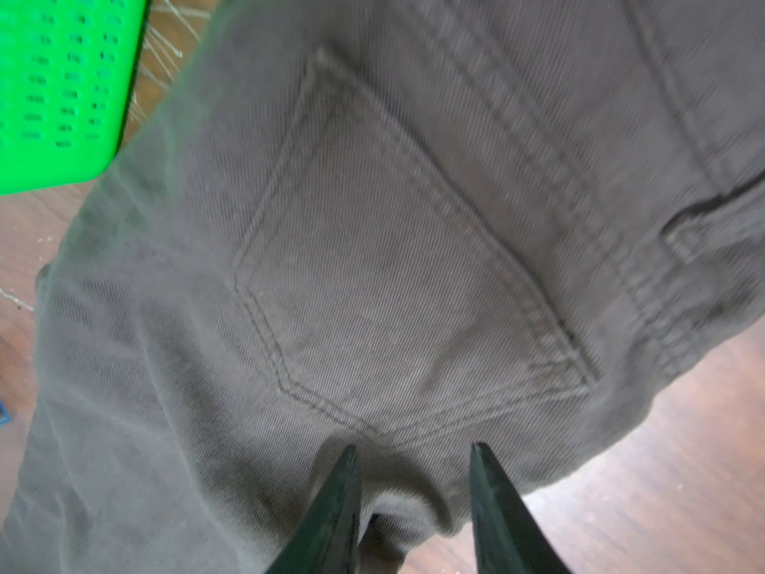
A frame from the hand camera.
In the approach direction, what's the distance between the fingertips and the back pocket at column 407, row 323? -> 2.1 in
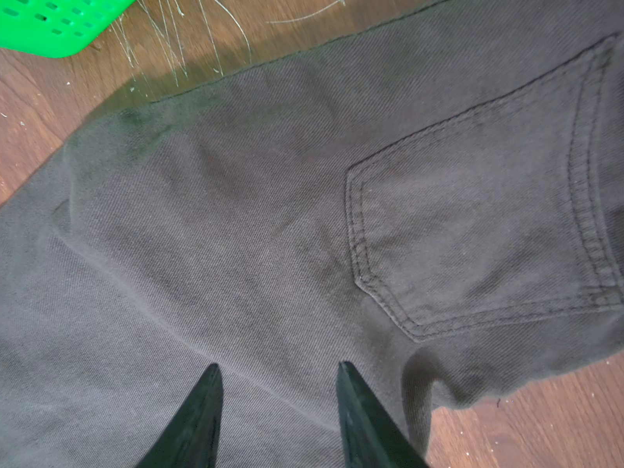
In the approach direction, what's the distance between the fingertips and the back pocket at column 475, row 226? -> 2.9 in
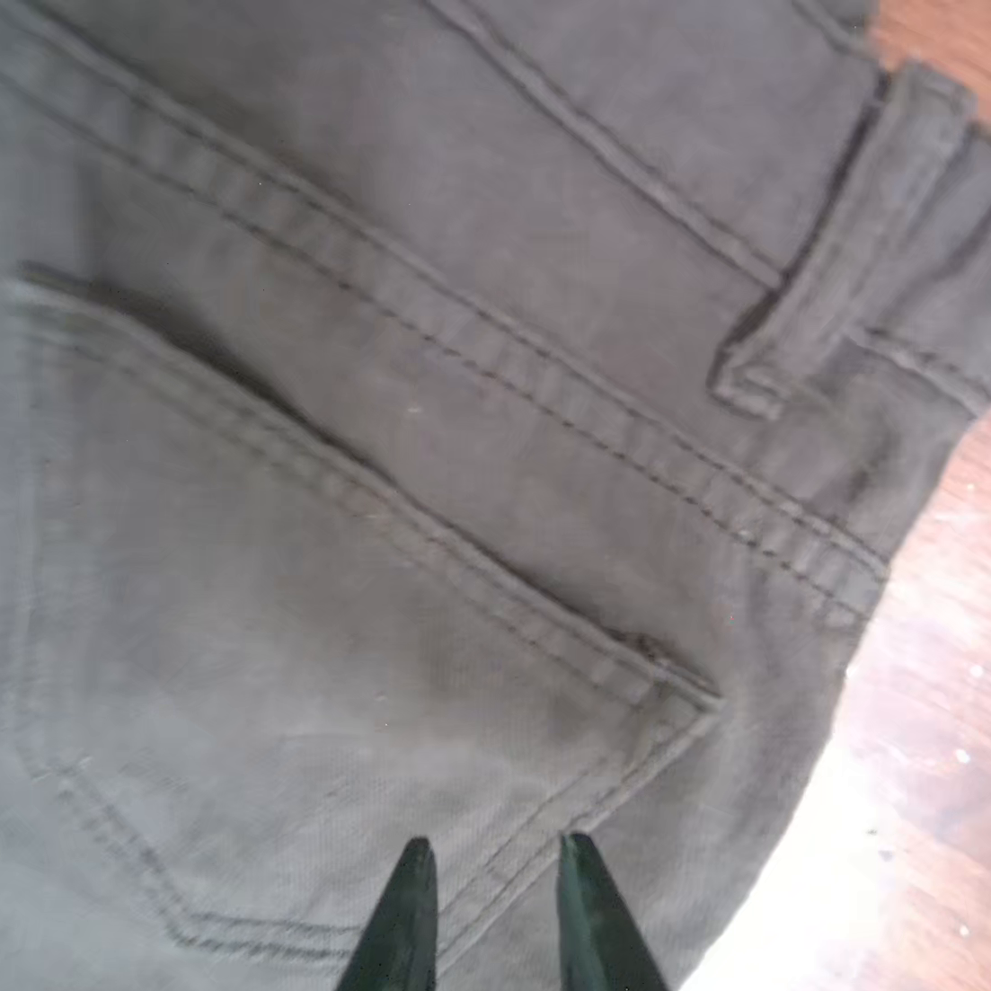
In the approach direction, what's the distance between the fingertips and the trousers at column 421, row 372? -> 2.2 in
